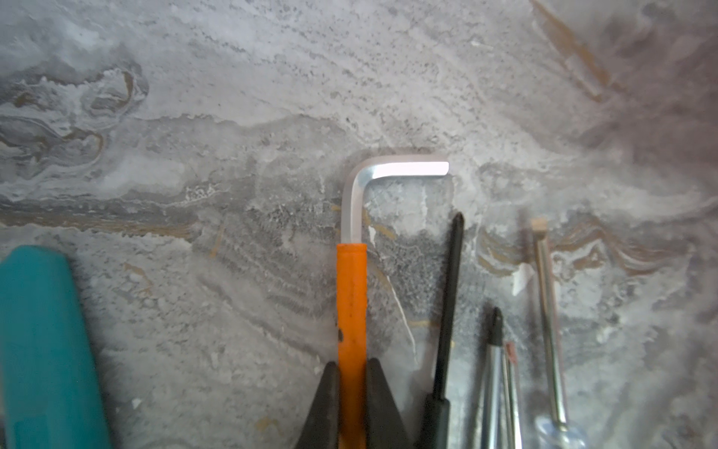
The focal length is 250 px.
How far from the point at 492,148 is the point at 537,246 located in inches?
1.65

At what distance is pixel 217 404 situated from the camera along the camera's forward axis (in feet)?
0.323

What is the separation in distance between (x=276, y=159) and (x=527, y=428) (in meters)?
0.140

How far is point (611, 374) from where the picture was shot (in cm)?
9.9

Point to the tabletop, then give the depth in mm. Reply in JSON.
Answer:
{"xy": [233, 116], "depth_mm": 106}

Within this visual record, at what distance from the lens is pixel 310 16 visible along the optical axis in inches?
4.28

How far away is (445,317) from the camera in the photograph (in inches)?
3.80

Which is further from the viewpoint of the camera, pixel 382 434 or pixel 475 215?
pixel 475 215

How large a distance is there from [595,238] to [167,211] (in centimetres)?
17.6

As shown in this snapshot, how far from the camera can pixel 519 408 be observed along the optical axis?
97 millimetres

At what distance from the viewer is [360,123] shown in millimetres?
106

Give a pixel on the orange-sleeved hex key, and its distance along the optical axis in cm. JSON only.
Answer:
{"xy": [352, 291], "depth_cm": 9.0}

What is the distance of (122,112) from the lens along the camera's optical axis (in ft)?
0.349

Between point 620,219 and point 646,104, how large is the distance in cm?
4.7

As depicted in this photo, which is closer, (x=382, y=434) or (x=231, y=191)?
(x=382, y=434)

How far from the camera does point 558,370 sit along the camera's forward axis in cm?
9.7

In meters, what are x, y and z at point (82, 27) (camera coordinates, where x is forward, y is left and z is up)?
(0.109, 0.116, 0.083)

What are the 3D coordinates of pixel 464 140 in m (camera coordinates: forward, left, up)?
(0.105, -0.047, 0.035)
